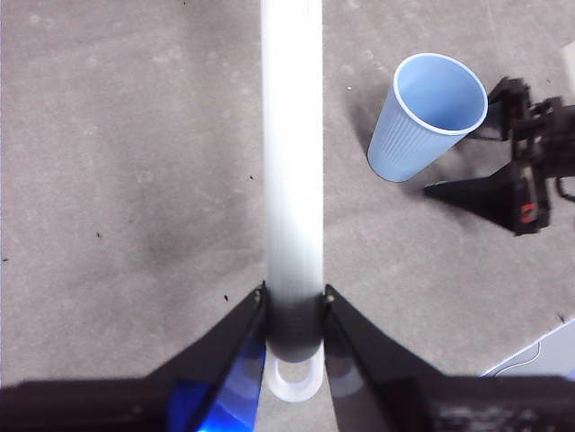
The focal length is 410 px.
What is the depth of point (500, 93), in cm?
40.4
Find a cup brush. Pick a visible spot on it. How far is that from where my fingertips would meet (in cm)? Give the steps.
Where the fingertips would meet: at (293, 299), depth ~ 13.3 cm
Cup brush: at (292, 153), depth ~ 11.2 cm
Ahead = object depth - fingertip depth = 11.2 - 13.3 = -2.1 cm
Right of the fingertips ~ 0.0 cm
Down from the fingertips ~ -4.4 cm
Total distance = sqrt(ahead**2 + right**2 + down**2) = sqrt((-2.1)**2 + 0.0**2 + (-4.4)**2) = 4.9 cm
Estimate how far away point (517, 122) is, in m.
0.365
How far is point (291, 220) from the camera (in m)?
0.114
